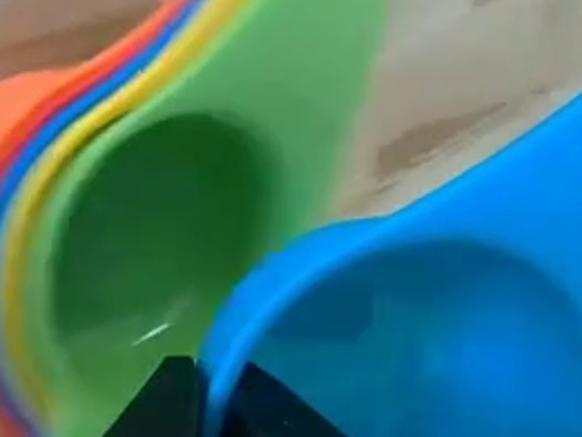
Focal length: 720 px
The surface at [23, 125] appears at a camera distance of 11.8 centimeters.
The surface at [186, 21] is at a depth of 13.3 centimeters.
In this image, the surface at [1, 188] is behind the surface at [235, 389] by roughly 2.2 centimeters.
The surface at [487, 12] is at a depth of 30.4 centimeters.
The surface at [469, 125] lies at roughly 31.0 centimeters from the camera.
From the lens, the surface at [302, 59] is about 14.6 centimeters away.
The estimated distance from the surface at [469, 125] to the surface at [487, 12] is 4.3 centimeters.
